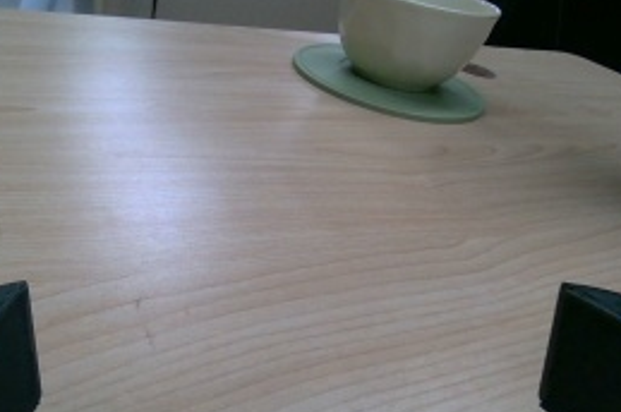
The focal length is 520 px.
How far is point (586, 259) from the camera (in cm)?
26.0
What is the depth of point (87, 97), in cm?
30.5
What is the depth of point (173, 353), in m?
0.167
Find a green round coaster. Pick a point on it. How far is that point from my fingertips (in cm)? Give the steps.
Where the fingertips would meet: at (286, 305), depth: about 11.4 cm
Green round coaster: at (449, 104), depth: about 40.3 cm
Ahead = object depth - fingertip depth = 40.3 - 11.4 = 28.9 cm
Right of the fingertips: about 15.1 cm
Down from the fingertips: about -13.7 cm
Total distance = sqrt(ahead^2 + right^2 + down^2) = sqrt(28.9^2 + 15.1^2 + (-13.7)^2) = 35.4 cm
